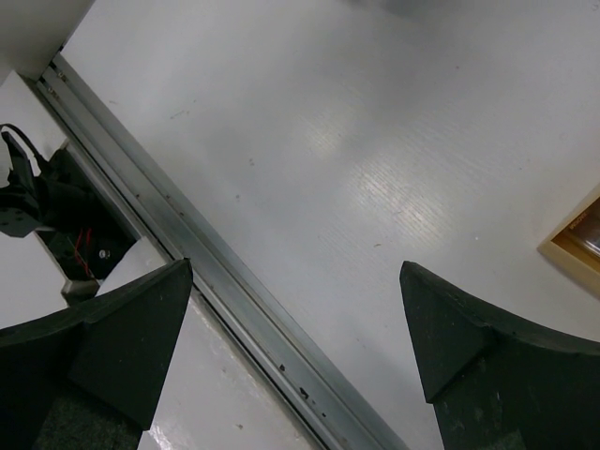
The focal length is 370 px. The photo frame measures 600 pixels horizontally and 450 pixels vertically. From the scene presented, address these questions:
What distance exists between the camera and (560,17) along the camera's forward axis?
311mm

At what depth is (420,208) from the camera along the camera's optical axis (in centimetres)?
33.2

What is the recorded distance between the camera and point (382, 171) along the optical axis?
34.9 centimetres

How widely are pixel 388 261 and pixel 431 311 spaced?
22.8 centimetres

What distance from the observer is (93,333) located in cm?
8.3

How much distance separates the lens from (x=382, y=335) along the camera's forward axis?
0.330 meters

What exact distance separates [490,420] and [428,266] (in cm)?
25.6

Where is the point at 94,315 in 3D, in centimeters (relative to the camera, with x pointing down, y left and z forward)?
(2.2, 5.1, 8.7)

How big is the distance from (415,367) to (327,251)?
12.9 cm

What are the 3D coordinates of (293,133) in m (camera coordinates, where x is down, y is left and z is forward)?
(-0.094, 0.015, 0.389)

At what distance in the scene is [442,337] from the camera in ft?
0.339

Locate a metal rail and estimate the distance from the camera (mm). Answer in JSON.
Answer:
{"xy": [233, 300], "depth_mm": 395}

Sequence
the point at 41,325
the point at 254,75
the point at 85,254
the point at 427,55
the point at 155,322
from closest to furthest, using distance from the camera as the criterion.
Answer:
the point at 41,325
the point at 155,322
the point at 427,55
the point at 254,75
the point at 85,254

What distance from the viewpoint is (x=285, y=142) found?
391mm

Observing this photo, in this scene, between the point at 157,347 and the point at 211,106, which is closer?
the point at 157,347

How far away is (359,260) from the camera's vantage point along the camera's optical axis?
34.6 cm

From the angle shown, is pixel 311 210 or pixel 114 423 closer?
pixel 114 423

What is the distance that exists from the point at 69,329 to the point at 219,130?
37.4 cm
